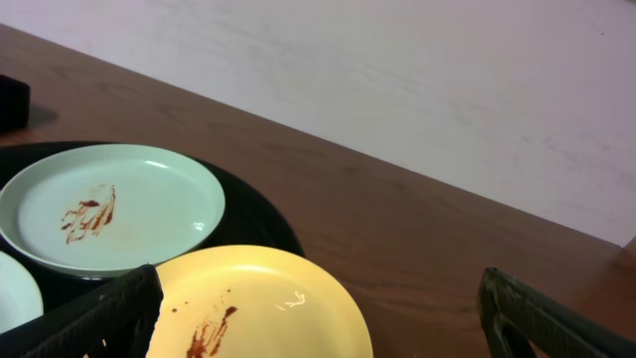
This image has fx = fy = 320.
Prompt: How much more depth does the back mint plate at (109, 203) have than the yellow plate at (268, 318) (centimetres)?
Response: 6.8 cm

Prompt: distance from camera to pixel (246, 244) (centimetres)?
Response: 32.4 cm

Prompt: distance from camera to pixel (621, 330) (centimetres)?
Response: 39.6 cm

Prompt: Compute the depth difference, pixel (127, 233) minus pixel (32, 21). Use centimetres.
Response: -31.5 cm

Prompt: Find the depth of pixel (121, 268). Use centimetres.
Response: 25.4 cm

